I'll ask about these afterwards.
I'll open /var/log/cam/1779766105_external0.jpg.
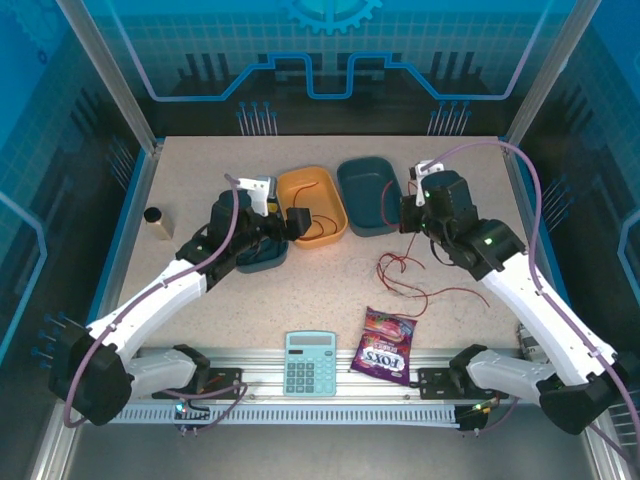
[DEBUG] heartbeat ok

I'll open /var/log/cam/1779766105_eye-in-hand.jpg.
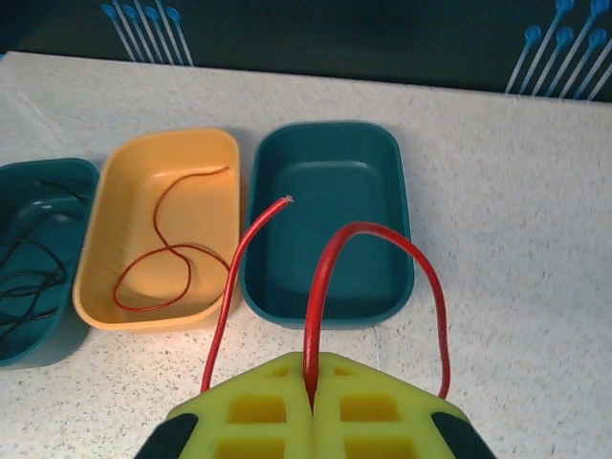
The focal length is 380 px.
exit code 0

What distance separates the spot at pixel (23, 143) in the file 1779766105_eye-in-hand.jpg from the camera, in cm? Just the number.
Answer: 56
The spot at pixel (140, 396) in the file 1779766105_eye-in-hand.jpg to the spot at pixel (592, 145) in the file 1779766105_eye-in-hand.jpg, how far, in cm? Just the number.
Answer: 61
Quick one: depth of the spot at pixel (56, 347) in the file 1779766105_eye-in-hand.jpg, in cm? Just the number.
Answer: 36
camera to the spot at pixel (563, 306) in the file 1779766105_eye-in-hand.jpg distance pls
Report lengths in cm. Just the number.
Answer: 38
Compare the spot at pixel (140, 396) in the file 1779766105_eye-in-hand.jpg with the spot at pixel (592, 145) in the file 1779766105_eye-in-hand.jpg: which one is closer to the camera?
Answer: spot at pixel (140, 396) in the file 1779766105_eye-in-hand.jpg
